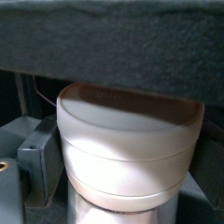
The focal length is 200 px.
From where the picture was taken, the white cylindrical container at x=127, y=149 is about 2.5 in away.
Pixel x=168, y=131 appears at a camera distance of 2.5 in.
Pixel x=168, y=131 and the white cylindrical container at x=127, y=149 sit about 0.5 in from each other.
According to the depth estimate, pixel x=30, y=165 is 2.8 in from the camera.
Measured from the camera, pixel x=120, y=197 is 2.7 in away.
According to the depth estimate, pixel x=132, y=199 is 2.8 in from the camera.
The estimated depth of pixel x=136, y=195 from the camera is 2.7 in.
